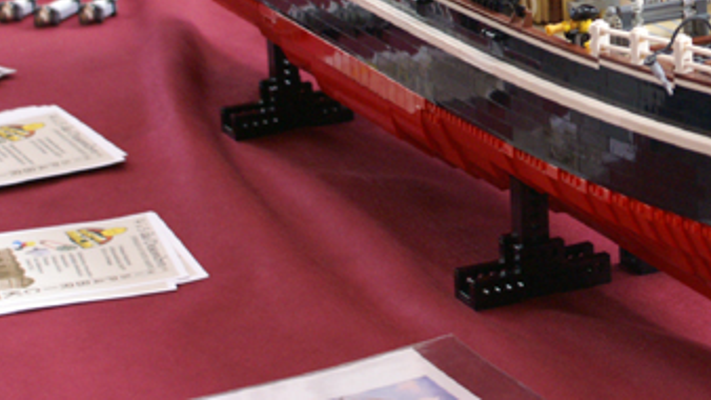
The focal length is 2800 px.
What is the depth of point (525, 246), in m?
1.78
